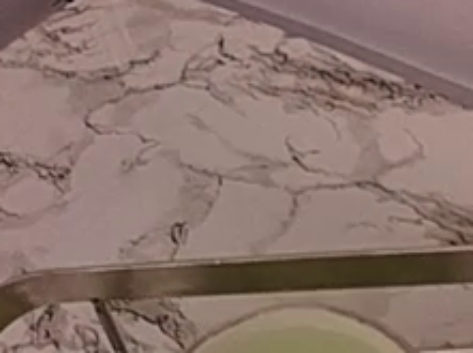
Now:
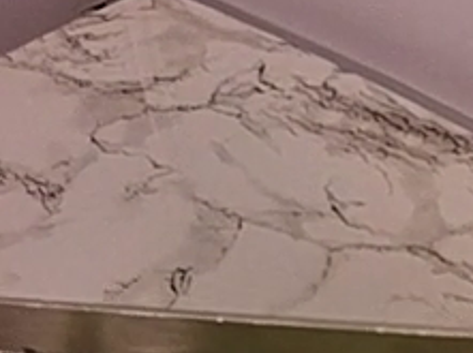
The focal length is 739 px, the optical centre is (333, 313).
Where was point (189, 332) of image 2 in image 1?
[194, 273]
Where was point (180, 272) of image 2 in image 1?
[178, 226]
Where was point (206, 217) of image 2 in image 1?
[192, 178]
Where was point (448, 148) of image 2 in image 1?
[384, 95]
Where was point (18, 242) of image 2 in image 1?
[40, 220]
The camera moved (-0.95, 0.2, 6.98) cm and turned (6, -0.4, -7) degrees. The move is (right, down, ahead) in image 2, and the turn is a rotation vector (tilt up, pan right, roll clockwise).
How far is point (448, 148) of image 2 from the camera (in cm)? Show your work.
Same point in image 1: (384, 95)
Lens distortion: too large to triangulate
Depth ≈ 32.0 cm
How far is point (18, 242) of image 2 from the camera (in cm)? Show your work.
Same point in image 1: (40, 220)
Lens distortion: too large to triangulate
Depth ≈ 29.3 cm
